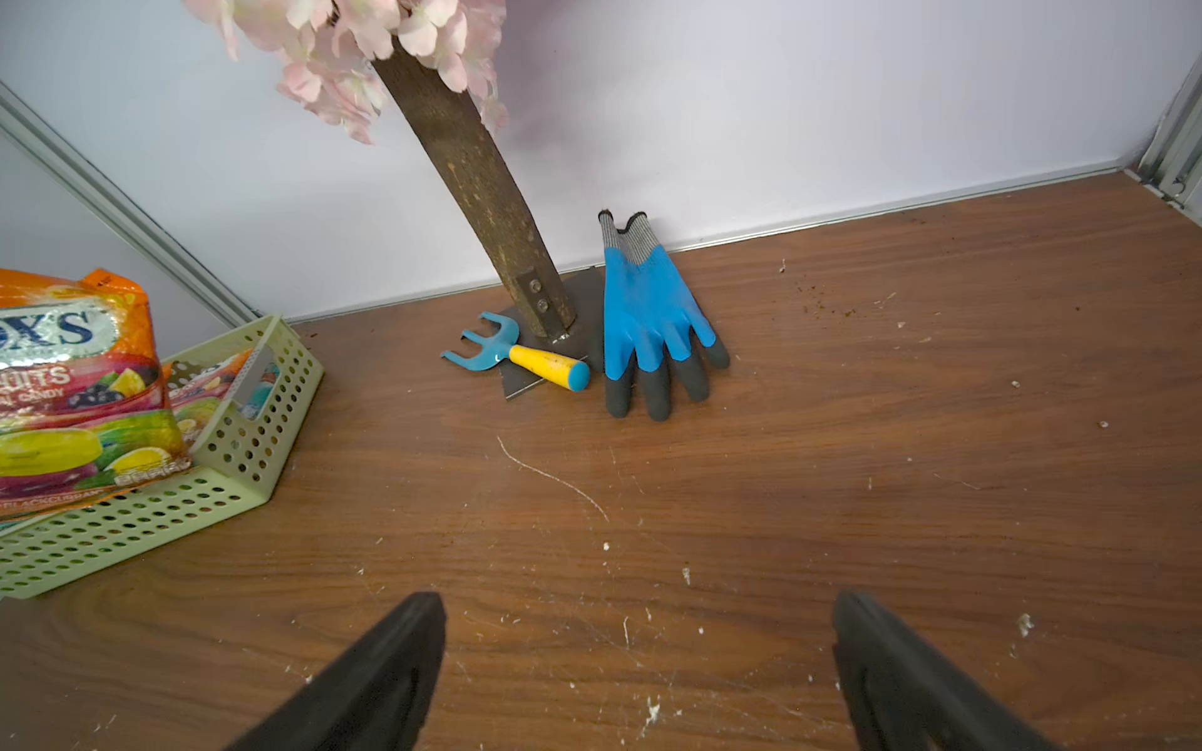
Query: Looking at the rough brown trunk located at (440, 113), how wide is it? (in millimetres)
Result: 50 mm
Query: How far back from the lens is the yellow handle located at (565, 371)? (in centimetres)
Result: 37.5 cm
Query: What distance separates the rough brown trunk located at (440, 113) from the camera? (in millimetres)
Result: 304 mm
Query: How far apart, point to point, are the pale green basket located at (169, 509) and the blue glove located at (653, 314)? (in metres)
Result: 0.485 m
